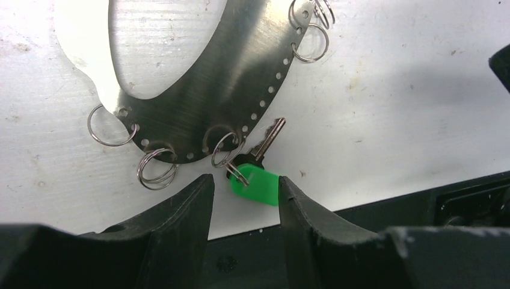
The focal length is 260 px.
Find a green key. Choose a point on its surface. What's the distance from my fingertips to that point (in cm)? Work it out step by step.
Where the fingertips would meet: at (244, 177), depth ≈ 14.9 cm
Green key: at (261, 191), depth ≈ 17.8 cm
Forward = object depth - fingertip depth = 17.8 - 14.9 = 2.9 cm
Right of the fingertips ≈ 1.0 cm
Down from the fingertips ≈ 1.3 cm
Distance = √(forward² + right² + down²) = √(2.9² + 1.0² + 1.3²) = 3.3 cm
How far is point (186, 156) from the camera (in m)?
0.157
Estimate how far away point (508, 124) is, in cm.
24.4
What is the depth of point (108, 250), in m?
0.046
